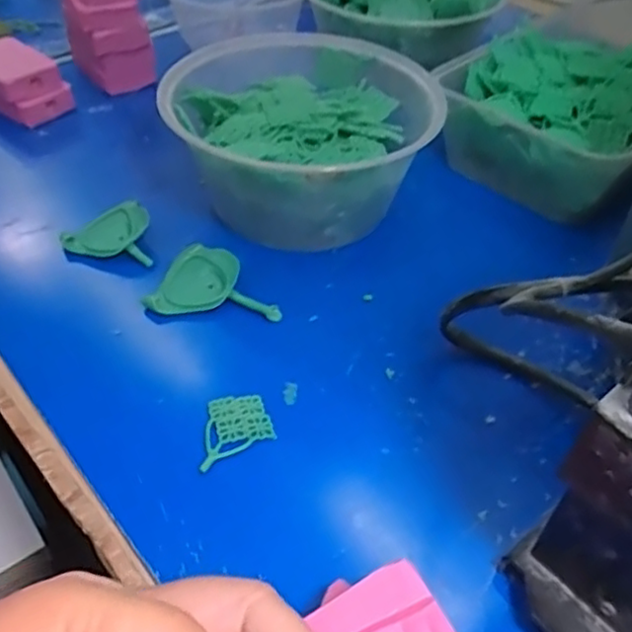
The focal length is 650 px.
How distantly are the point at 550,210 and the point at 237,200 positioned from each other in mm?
208

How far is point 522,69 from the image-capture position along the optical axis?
0.448 metres

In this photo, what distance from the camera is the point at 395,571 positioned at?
21.8cm

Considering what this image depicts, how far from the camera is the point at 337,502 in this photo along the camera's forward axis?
0.954 feet

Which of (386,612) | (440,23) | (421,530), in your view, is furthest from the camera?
(440,23)

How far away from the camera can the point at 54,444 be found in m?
0.303

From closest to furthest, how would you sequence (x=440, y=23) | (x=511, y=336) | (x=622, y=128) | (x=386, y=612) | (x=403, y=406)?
(x=386, y=612) < (x=403, y=406) < (x=511, y=336) < (x=622, y=128) < (x=440, y=23)

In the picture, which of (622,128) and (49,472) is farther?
(622,128)

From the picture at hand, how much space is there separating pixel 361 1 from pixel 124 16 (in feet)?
0.590

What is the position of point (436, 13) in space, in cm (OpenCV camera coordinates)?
(8.8, -22.0, 47.6)

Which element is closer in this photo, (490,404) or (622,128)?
(490,404)

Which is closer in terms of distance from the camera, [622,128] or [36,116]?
[622,128]

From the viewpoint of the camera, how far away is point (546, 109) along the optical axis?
42.8 centimetres

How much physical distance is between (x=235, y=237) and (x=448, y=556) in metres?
0.233

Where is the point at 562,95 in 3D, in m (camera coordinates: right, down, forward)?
(0.163, -0.146, 0.434)

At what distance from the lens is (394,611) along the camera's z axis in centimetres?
21.1

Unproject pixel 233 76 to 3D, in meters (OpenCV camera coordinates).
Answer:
(-0.055, -0.161, 0.441)

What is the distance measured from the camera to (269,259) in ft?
1.313

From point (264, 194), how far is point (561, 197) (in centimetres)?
19.6

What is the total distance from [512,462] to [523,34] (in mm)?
328

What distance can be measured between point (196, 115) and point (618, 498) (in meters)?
0.326

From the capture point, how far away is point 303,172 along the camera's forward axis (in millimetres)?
340

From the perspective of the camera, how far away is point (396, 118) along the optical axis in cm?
42.6
